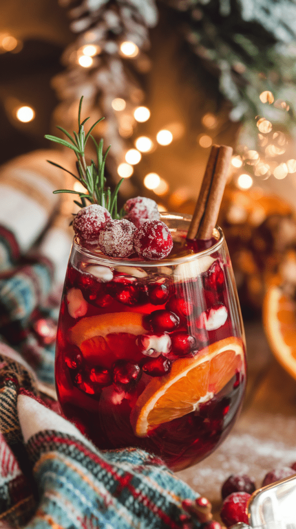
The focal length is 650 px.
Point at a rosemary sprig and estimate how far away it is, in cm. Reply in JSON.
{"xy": [89, 171], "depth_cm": 31.9}
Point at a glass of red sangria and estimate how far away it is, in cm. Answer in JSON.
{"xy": [150, 323], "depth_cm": 28.0}
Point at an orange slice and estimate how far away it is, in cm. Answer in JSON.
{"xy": [187, 385], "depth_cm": 28.8}
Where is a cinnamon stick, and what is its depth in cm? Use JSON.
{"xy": [210, 193], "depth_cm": 32.9}
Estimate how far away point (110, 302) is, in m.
0.284
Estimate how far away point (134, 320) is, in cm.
28.1
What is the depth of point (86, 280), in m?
0.291
